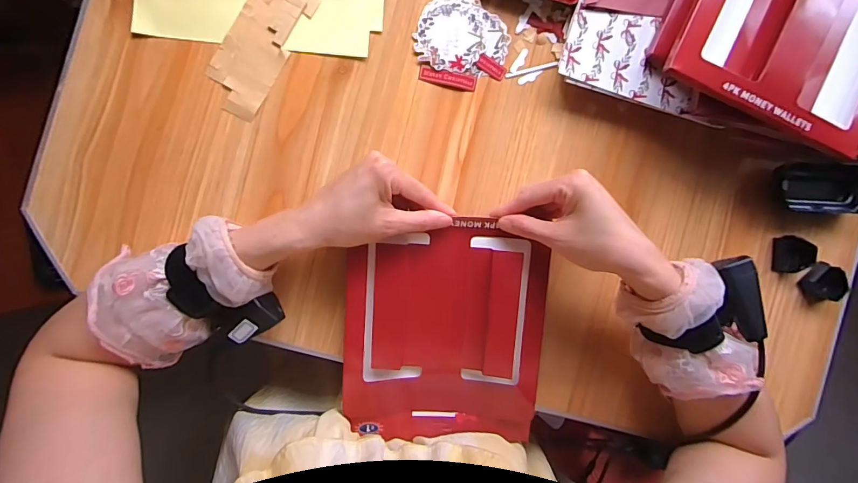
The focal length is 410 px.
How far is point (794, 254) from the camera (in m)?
0.439
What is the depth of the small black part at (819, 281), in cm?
45.2
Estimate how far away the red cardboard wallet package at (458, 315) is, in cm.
41.3
